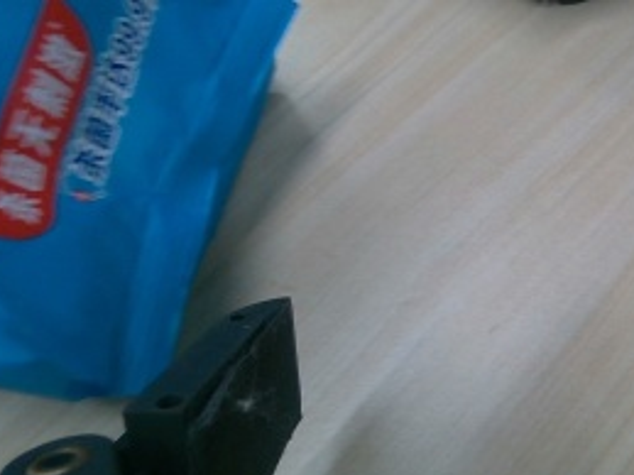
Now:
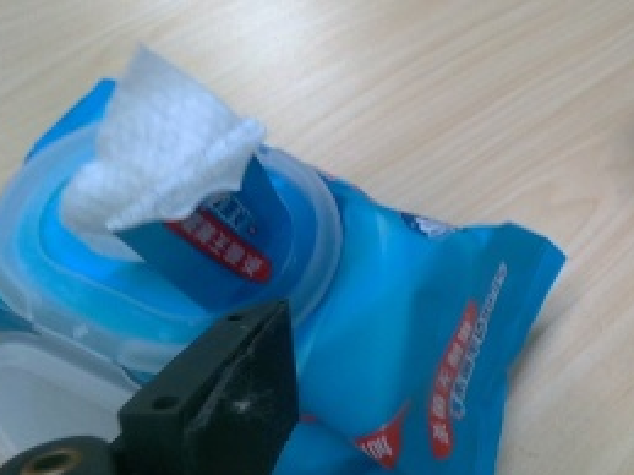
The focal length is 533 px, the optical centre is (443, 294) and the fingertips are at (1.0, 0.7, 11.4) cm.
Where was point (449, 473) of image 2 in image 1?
[50, 273]
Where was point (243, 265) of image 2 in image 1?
out of view
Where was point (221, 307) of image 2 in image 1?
out of view
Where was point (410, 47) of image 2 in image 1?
out of view
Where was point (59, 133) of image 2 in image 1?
out of view
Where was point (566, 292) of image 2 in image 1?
[350, 89]
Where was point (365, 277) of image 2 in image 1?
out of view
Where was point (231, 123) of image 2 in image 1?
out of view
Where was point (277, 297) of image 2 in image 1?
out of view
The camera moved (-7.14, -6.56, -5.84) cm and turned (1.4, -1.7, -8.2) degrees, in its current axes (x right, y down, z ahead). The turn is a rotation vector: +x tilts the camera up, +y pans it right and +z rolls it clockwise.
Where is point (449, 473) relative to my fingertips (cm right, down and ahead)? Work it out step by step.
In image 1: (50, 273)
Lens distortion: small
Without the rotation = (50, 273) rotated by (-1.4, 1.7, 8.2) degrees = (80, 233)
Parallax in x = 80 - 449 = -369 px
Pixels from centre = 80 - 443 = -363 px
Depth = (focal length · move right - pixels from centre · move ahead) / parallax = (533 · (-7.14) - (-363) · (-5.84)) / (-369) = (-3805.62 - 2119.92) / (-369) = -5925.54 / (-369) = 16.1 cm
Right of the camera = (x - centre x) · depth / focal length = (449 - 443) · 16.1 / 533 = 0.2 cm
Down from the camera = (y - centre y) · depth / focal length = (473 - 294) · 16.1 / 533 = 5.4 cm
From the fingertips = (right, down, depth) - fingertips = (0.2, 5.4, 16.1) - (1.0, 0.7, 11.4) = (-0.8, 4.7, 4.7) cm
Would closing now pinch that exact spot? no
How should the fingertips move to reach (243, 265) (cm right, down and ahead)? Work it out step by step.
In image 1: out of view, so can't triangulate
Depth ≈ 14.3 cm
Right of the camera = (x - centre x) · depth / focal length = (243 - 443) · 14.3 / 533 = -5.4 cm
Down from the camera = (y - centre y) · depth / focal length = (265 - 294) · 14.3 / 533 = -0.8 cm
From the fingertips = (right, down, depth) - fingertips = (-5.4, -0.8, 14.3) - (1.0, 0.7, 11.4) = (-6.4, -1.5, 2.9) cm
Would closing now pinch that exact spot? no
